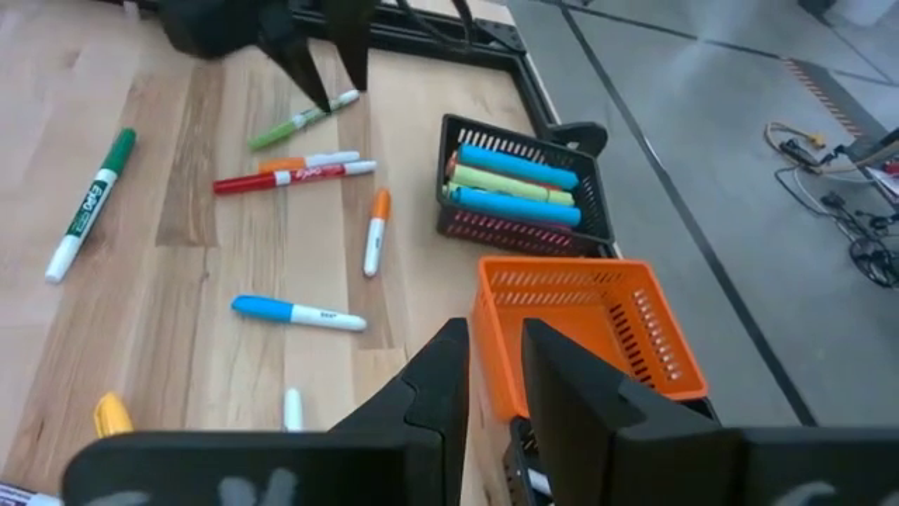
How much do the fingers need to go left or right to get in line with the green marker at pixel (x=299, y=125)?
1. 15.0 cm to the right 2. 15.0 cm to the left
2.
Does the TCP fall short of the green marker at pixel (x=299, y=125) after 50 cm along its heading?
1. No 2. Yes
1.
